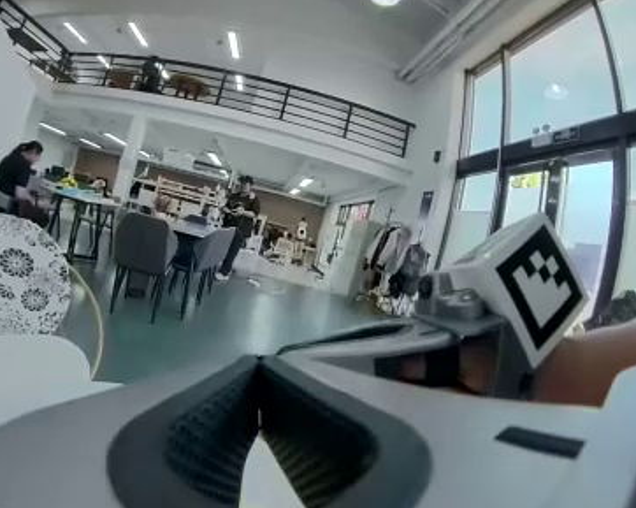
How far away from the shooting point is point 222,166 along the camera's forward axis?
203.34 inches

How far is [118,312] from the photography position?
165.3cm

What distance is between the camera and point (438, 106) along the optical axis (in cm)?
424.4

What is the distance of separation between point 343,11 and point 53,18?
6.32 metres

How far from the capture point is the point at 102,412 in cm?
5.4

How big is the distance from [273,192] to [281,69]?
2520 mm

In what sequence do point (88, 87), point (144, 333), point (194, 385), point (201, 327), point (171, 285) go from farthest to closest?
point (88, 87) > point (171, 285) > point (201, 327) > point (144, 333) > point (194, 385)

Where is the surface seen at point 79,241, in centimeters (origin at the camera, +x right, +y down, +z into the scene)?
(-309.9, -10.0, 259.9)

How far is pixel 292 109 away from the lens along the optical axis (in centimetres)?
438.9

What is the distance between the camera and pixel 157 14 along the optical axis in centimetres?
317.2

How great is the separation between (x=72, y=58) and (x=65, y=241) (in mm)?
4498

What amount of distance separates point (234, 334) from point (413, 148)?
4.55 m

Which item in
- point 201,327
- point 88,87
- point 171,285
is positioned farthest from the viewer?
point 88,87

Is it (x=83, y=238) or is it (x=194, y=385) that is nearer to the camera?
(x=194, y=385)

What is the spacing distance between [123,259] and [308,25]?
16.427 ft

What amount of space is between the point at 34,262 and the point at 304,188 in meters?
5.46

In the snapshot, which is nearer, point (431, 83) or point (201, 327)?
point (201, 327)

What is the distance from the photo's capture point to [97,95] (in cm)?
332.6

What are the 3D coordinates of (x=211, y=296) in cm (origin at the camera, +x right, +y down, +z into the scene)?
(-116.6, 49.4, 279.0)

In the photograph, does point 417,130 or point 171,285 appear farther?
point 417,130

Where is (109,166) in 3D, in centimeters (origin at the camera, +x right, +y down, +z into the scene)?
(-509.0, -216.8, 502.2)

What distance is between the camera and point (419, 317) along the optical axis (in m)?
0.20

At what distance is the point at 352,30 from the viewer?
408.1 cm
